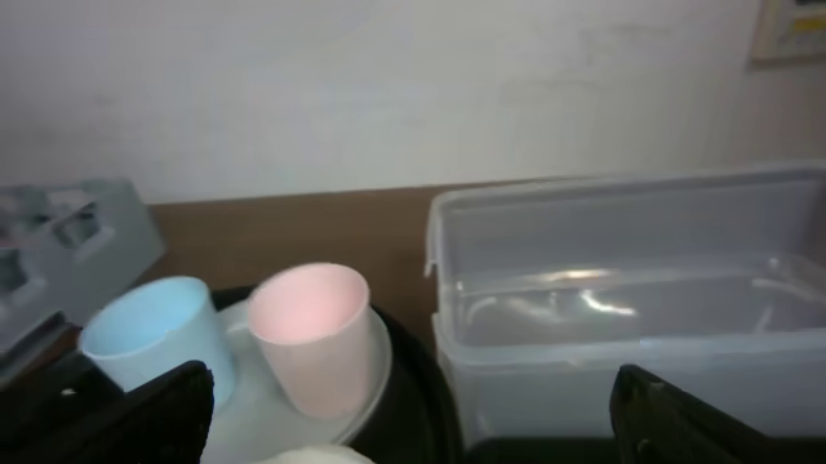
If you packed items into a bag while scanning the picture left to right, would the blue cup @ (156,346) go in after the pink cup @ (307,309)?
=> no
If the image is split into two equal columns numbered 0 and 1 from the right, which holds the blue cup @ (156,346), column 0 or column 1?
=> column 1
